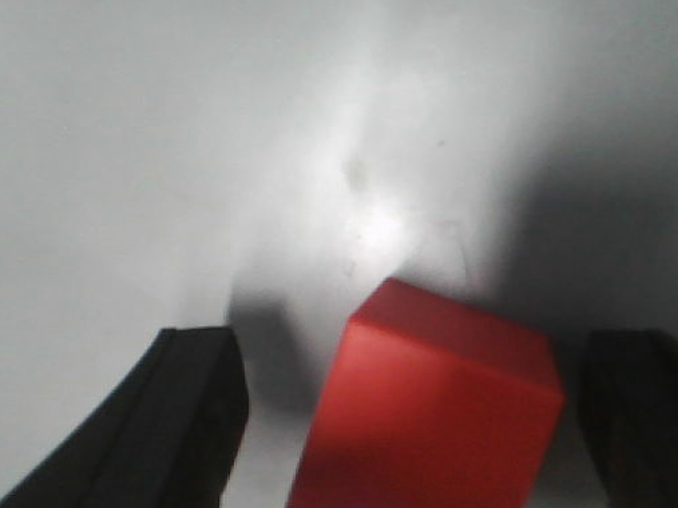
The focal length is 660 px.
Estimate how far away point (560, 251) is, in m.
0.134
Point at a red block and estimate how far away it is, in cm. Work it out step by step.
Pixel: (441, 404)
Edges: (323, 394), (535, 471)
Size in the image = sqrt((535 - 323)^2 + (471 - 394)^2) = 226 px
Real size: about 3.4 cm
Distance = focal length * real size / size in the image = 660 * 3.4 / 226 = 9.9 cm
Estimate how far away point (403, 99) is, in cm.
13.8
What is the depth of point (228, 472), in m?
0.113
